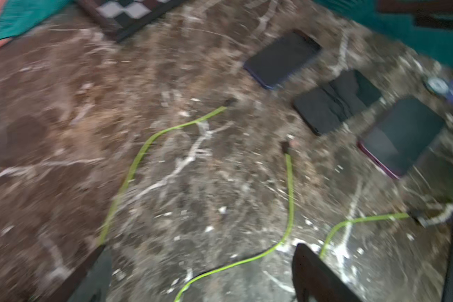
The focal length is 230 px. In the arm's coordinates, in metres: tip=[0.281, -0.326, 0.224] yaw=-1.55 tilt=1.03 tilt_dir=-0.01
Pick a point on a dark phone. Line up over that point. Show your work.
Dark phone: pixel (293, 49)
Going straight down, the gripper lands at: (191, 270)
Error right in the picture ~ 0.184 m
Error up in the picture ~ 0.330 m
Picture right, in the arm's axes = (cos(yaw), sin(yaw)) = (cos(-1.55), sin(-1.55)) = (0.021, -1.000)
Picture up, in the arm's axes = (-sin(yaw), cos(yaw)) = (1.000, 0.021)
Move = error right * picture right + error up * picture up = 0.184 * (0.021, -1.000) + 0.330 * (1.000, 0.021) = (0.334, -0.177) m
New position = tip + move = (0.281, -0.326) + (0.334, -0.177) = (0.615, -0.503) m
Distance to move = sqrt(0.334**2 + (-0.177)**2) = 0.378 m
Lined up already (within 0.02 m)? 0.378 >= 0.02, so no
